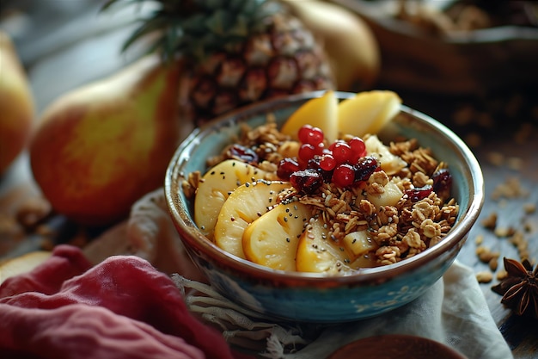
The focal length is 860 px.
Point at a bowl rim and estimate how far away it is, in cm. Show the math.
Location: (303, 276)
Edge pixels: (167, 199), (479, 212)
Size in pixels = √((479 − 167)² + (212 − 199)²) = 312 px
Physical size ≈ 14.7 cm
Distance = focal length × physical size / size in pixels = 860 × 14.7 / 312 = 40.5 cm
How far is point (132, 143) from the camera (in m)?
0.559
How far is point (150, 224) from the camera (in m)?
0.488
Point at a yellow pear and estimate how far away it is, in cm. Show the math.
Location: (108, 141)
Edge pixels: (53, 207), (175, 62)
Size in pixels = √((175 − 53)² + (207 − 62)²) = 189 px
Physical size ≈ 12.3 cm
Distance = focal length × physical size / size in pixels = 860 × 12.3 / 189 = 56.0 cm
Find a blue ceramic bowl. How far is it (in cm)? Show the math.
Location: (317, 286)
Edge pixels: (178, 229), (469, 229)
Size in pixels = 469 − 178 = 291 px
Physical size ≈ 13.6 cm
Distance = focal length × physical size / size in pixels = 860 × 13.6 / 291 = 40.2 cm
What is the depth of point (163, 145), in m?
0.574
